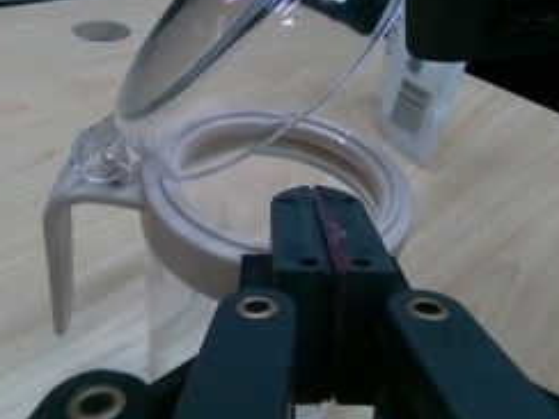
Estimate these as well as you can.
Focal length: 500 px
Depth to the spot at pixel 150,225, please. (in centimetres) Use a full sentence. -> The camera sees the spot at pixel 150,225 at a depth of 12.7 centimetres.
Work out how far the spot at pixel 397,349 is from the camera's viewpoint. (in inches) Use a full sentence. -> The estimated depth of the spot at pixel 397,349 from the camera is 2.6 inches.
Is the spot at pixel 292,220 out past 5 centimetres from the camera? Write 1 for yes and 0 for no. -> 1
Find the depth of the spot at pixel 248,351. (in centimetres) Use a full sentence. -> The range from the camera to the spot at pixel 248,351 is 6.3 centimetres.
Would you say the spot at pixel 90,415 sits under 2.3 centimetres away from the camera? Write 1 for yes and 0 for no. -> 0
